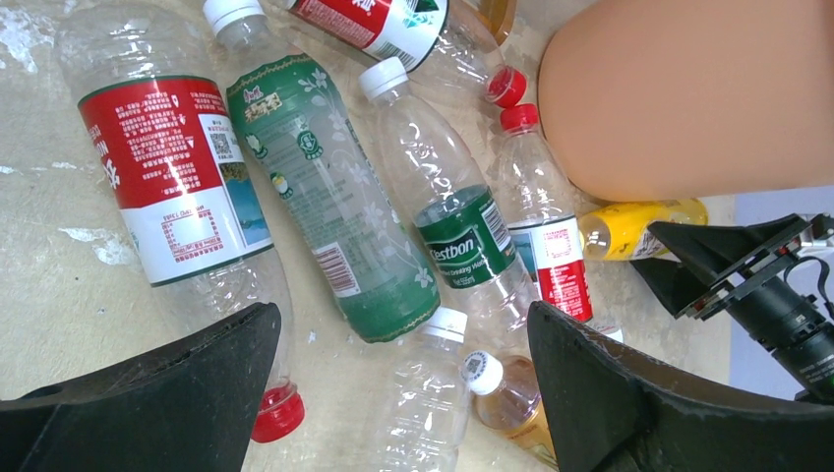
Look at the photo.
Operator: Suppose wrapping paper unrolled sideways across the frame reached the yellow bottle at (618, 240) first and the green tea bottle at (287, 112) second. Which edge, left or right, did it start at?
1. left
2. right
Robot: 2
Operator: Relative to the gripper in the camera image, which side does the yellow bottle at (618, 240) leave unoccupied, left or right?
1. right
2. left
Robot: 2
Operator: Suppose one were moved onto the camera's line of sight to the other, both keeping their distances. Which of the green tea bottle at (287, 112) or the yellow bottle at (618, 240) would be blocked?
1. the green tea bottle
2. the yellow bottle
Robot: 2
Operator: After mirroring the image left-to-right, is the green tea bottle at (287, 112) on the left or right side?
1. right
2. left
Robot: 1
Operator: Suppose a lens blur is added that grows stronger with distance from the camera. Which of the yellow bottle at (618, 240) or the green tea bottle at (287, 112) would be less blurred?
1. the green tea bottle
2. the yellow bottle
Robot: 1
